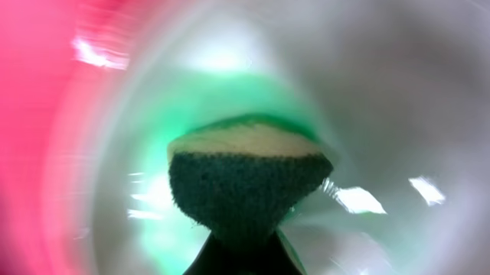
[request] Please work out how wide the sponge at (249,161) is. I need it in millimetres. No need to be exact. Return JSON.
[reply] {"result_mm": 38}
[request] In this picture, how far from the camera is the sponge at (249,161) (millimetres)? No need to be exact. Return JSON.
[reply] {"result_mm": 65}
